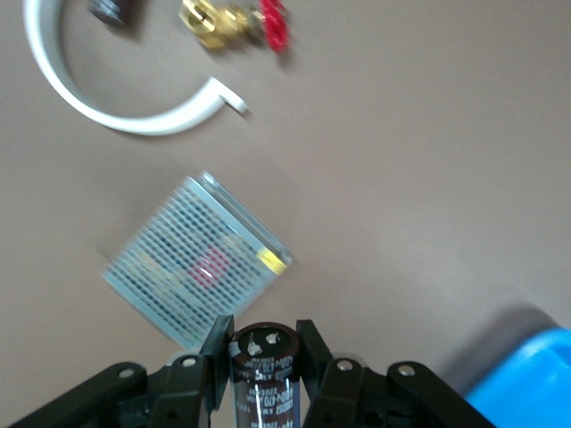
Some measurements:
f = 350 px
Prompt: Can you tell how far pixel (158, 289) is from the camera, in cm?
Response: 28.8 cm

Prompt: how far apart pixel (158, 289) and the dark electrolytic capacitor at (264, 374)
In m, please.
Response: 0.186 m

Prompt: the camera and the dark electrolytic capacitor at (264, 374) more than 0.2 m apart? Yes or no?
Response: no

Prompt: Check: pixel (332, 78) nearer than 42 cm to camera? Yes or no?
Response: yes

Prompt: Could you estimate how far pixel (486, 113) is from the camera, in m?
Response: 0.298 m

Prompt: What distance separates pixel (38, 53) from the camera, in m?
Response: 0.266 m

